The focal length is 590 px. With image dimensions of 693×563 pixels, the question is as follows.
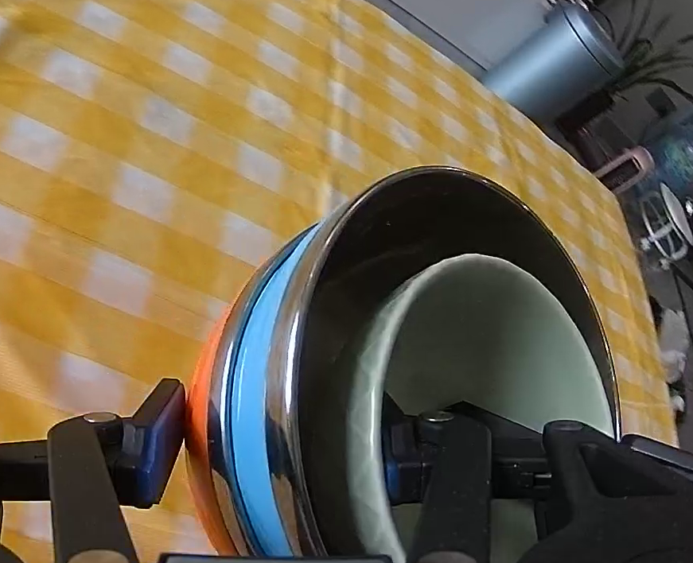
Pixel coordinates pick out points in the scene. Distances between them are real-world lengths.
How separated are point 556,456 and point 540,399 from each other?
0.273 feet

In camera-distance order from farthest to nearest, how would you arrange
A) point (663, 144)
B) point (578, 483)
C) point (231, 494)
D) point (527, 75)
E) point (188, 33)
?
1. point (663, 144)
2. point (527, 75)
3. point (188, 33)
4. point (231, 494)
5. point (578, 483)

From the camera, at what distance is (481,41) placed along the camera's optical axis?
1.673 m

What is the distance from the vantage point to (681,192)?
2167 mm

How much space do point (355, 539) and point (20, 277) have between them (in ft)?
0.628

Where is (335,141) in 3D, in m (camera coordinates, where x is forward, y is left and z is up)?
(0.405, 0.007, 0.097)

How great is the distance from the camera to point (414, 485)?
108 millimetres

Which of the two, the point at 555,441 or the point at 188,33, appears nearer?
the point at 555,441

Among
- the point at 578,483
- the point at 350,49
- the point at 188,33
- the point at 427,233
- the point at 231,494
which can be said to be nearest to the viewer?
the point at 578,483

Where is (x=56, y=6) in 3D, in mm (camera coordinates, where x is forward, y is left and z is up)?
(293, 168, 163)

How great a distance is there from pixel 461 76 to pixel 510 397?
506 millimetres

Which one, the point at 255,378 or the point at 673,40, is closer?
the point at 255,378

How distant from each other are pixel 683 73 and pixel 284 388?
239.4 centimetres

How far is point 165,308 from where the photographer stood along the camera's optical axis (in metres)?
0.266

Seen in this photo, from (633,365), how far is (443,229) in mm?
519

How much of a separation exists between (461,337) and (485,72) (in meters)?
1.742

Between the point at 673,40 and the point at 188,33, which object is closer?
the point at 188,33

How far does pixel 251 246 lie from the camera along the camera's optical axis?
1.039 ft

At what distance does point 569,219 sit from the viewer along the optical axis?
625 mm

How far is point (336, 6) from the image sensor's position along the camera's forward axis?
1.637 ft

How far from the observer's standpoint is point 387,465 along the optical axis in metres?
0.108

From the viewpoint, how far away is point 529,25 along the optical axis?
63.76 inches

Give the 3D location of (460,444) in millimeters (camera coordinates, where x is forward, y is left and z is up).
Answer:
(97, -20, -27)
